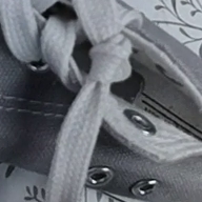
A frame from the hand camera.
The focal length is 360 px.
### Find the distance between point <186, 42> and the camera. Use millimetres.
Approximately 197mm

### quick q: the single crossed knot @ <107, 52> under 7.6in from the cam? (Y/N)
Y

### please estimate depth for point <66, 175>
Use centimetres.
Approximately 7.6cm

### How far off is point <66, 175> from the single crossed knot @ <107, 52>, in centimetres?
Approximately 2.8cm

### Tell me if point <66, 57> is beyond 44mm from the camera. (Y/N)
Y

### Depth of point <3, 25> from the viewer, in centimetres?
Approximately 7.9cm

